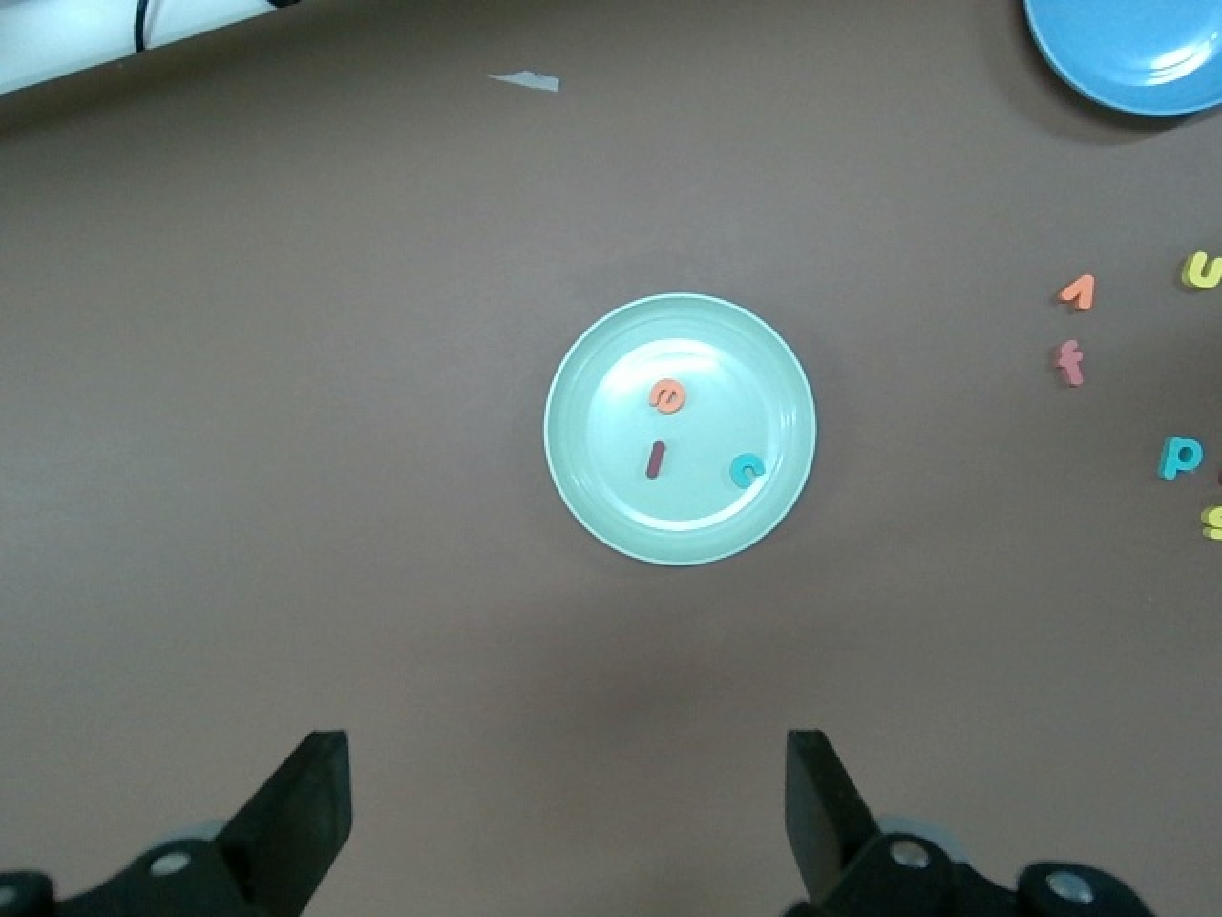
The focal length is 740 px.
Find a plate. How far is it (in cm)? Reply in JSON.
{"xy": [680, 402], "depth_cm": 55.2}
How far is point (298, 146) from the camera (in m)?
0.56
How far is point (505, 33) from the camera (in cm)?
54.9
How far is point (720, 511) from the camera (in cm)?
55.8
